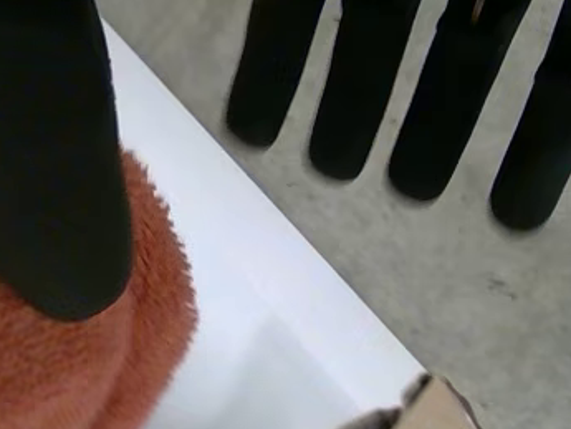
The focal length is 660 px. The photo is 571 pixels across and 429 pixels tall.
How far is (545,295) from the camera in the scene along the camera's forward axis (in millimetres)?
581

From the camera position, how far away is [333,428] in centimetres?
41.2

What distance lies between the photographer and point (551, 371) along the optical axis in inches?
23.26

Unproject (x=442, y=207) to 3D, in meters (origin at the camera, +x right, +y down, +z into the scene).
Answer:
(0.145, -0.006, 0.603)

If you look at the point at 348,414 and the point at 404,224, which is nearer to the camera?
the point at 348,414

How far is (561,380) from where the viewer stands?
58.9cm

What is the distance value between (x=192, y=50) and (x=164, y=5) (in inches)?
2.12

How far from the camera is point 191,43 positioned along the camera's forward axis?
0.67 metres

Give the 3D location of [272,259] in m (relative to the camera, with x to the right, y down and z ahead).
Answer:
(-0.011, 0.038, 0.549)

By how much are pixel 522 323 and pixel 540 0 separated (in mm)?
281

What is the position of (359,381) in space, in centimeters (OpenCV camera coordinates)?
(5.7, 12.9, 49.4)

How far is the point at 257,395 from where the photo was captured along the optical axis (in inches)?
14.89

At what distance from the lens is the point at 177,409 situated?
32.0 cm

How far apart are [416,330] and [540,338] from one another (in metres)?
0.11

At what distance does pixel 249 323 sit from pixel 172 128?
253 mm

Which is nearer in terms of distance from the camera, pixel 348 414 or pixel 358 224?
pixel 348 414

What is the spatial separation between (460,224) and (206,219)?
0.24 m

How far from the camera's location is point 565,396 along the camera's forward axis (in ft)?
1.94

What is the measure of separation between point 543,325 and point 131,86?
440mm

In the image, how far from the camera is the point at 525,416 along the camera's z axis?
60.8 centimetres
